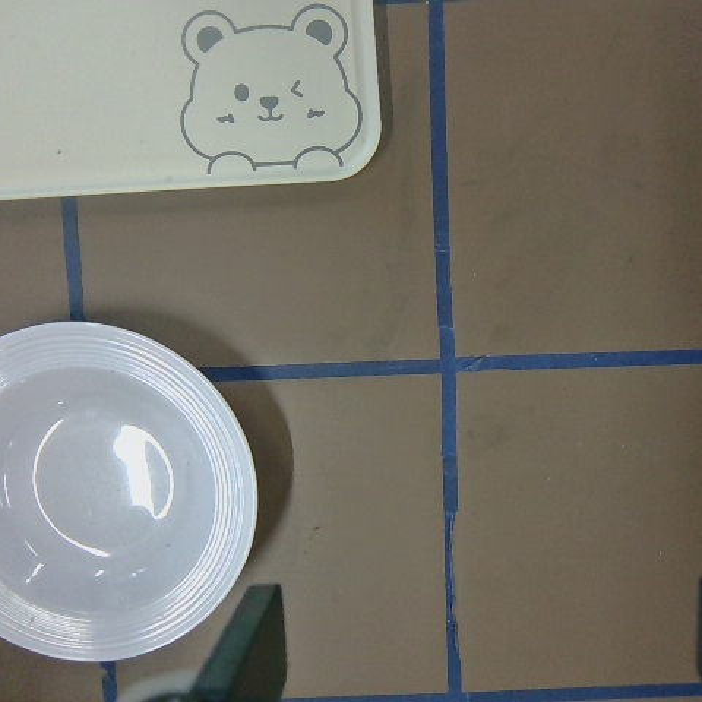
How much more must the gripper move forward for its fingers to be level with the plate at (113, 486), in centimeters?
29.8 centimeters

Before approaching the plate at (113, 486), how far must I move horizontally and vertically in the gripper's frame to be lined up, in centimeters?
Left 23.3 centimeters; down 6.8 centimeters

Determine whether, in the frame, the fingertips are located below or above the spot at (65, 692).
Above

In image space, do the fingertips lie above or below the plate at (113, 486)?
Below

